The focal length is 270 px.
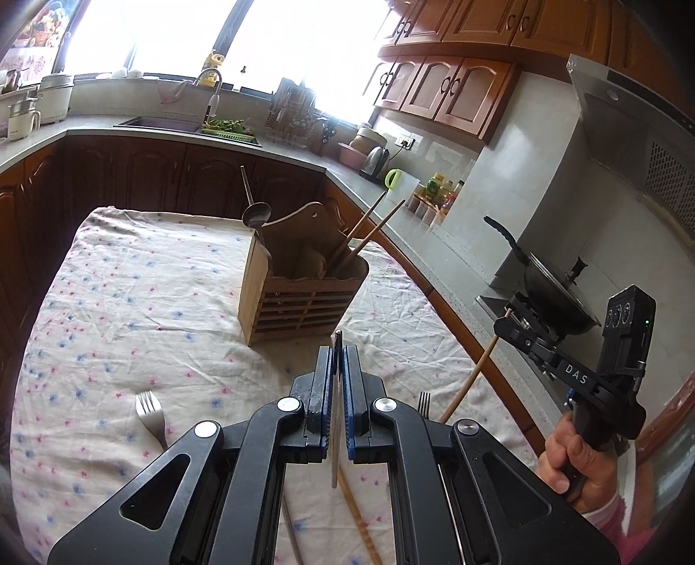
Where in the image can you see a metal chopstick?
[336,434]

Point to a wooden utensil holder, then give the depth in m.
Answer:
(299, 287), 0.314 m

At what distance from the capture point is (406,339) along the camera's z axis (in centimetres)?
49.7

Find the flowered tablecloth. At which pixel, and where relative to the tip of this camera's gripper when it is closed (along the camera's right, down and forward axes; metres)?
(130, 304), offset (-0.284, -0.007, 0.164)

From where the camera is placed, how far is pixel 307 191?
53.48 inches

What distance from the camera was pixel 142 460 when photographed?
164 mm

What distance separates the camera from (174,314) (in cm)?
32.2

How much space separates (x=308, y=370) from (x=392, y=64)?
185.8 centimetres

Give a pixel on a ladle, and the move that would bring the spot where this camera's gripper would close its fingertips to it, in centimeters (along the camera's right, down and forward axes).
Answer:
[256, 215], offset (-8.5, -11.1, 14.8)

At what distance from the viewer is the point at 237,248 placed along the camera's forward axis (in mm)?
507

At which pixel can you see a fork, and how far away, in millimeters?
[149,413], 199 millimeters

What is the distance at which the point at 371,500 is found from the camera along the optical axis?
0.227 meters

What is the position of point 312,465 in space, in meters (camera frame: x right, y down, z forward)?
(-0.023, 0.195, 0.243)

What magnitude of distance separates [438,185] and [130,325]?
1436mm

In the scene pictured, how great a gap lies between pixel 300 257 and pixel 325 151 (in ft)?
5.101

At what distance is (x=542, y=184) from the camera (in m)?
0.654

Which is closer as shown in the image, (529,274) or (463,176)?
(529,274)

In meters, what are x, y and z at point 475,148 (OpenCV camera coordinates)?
(0.690, -0.664, 1.052)

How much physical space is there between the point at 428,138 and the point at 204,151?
1.282 metres

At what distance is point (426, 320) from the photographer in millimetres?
581

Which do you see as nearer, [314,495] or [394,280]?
[314,495]

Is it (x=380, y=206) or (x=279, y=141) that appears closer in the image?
(x=380, y=206)

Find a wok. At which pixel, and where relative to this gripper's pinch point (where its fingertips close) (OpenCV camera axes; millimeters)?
(552, 283), offset (568, -40, 397)
